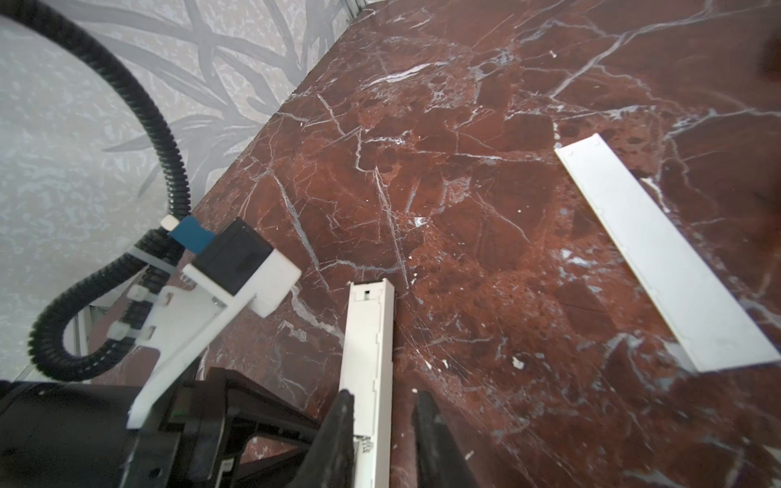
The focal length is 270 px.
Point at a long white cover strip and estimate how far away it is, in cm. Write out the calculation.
Pixel: (668, 280)
Endpoints: (638, 279), (685, 240)
Apparent span = sqrt((685 - 638)**2 + (279 - 240)**2) = 61 px
True span ~ 3.2 cm
Distance = focal length * true span / apparent span = 270 * 3.2 / 61 = 14.2 cm
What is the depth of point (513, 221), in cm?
20.2
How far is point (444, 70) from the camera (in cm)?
32.6
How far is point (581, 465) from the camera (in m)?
0.131
